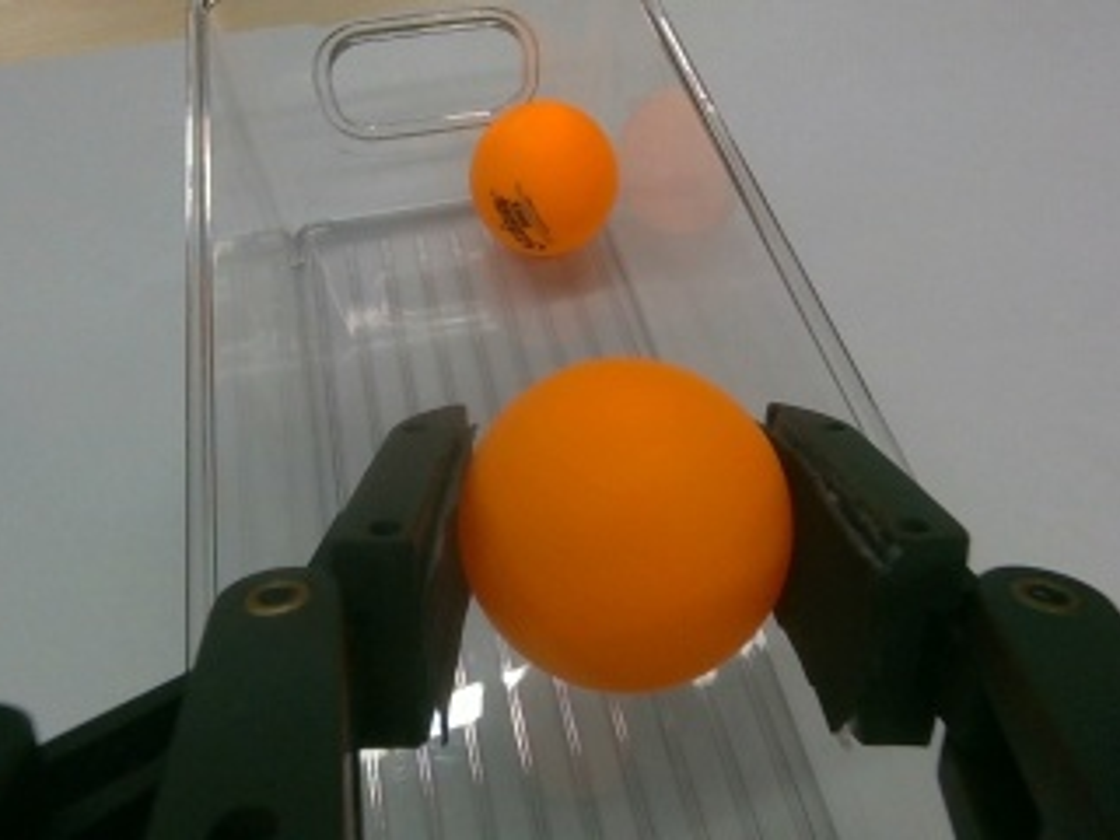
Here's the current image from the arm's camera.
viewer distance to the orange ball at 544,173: 7.5 in.
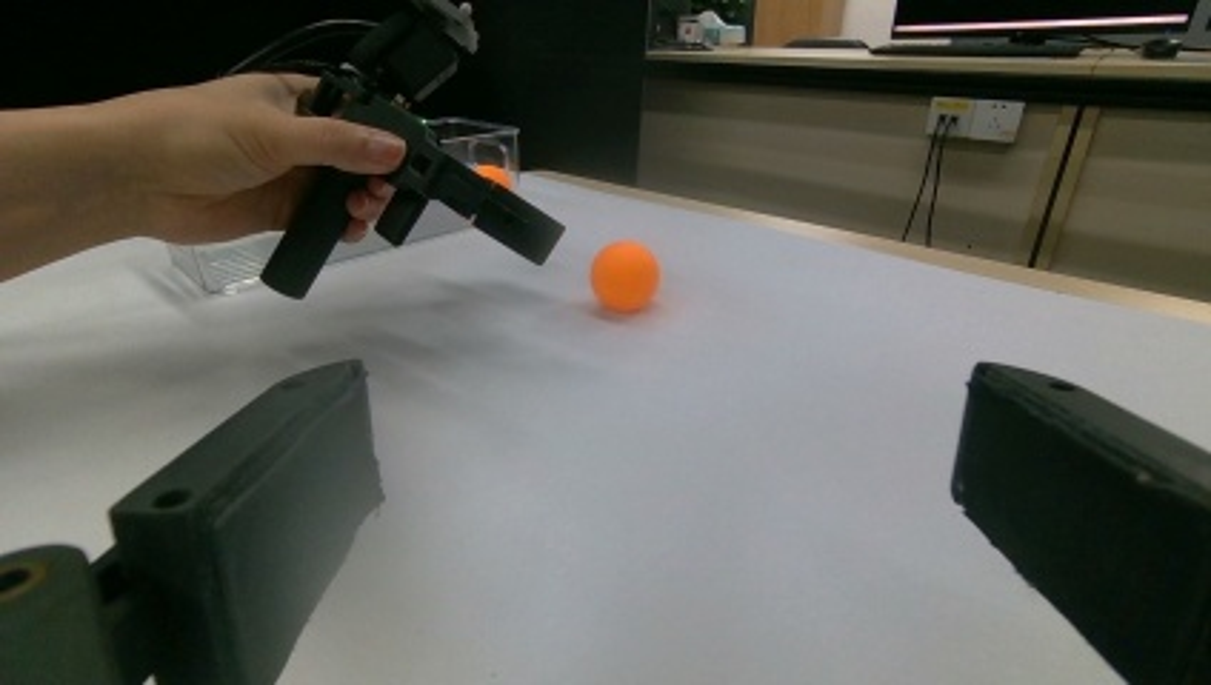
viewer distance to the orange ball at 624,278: 13.4 in.
